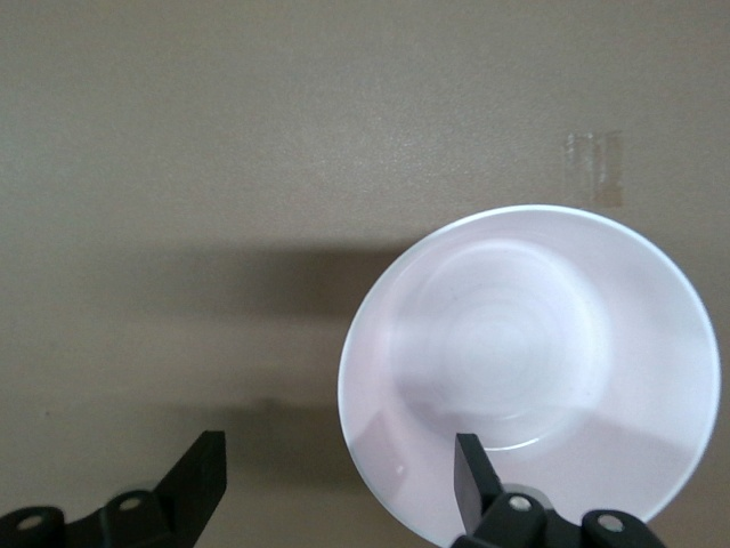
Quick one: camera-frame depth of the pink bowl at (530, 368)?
181 mm
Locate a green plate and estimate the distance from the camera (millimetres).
I don't see a green plate.
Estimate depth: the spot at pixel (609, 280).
163 mm
